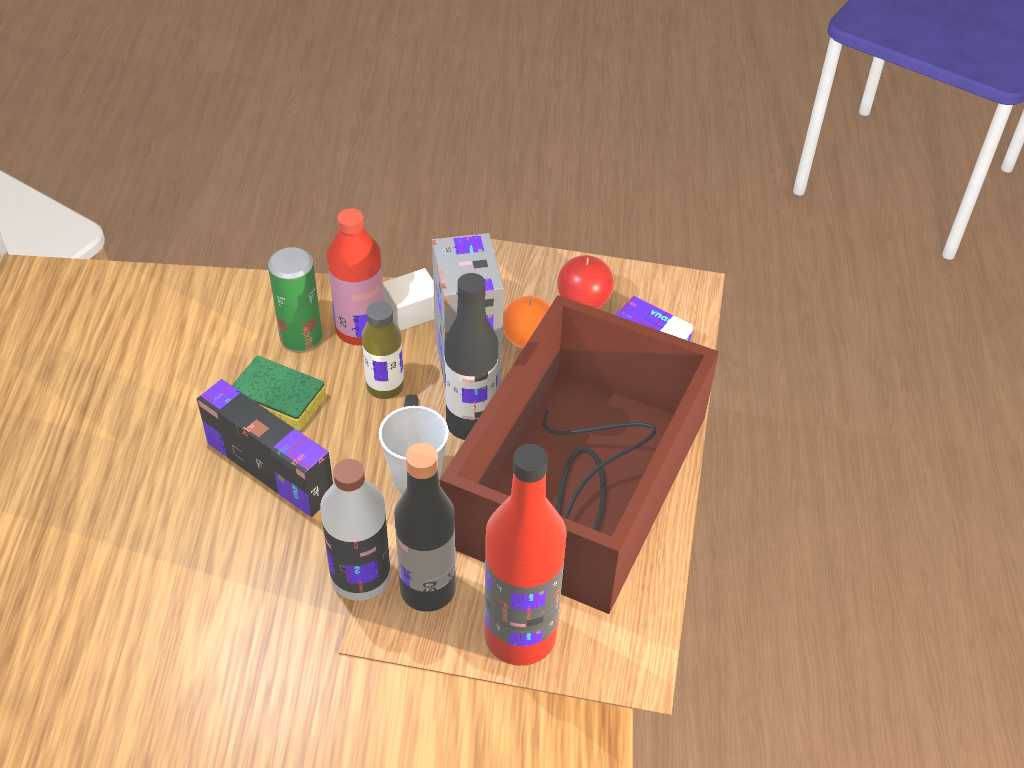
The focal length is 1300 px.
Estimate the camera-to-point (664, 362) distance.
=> 1.50 meters.
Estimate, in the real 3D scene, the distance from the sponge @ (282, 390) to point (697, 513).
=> 1.17 meters.
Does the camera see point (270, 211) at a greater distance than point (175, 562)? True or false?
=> True.
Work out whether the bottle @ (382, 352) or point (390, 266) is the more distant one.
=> Point (390, 266).
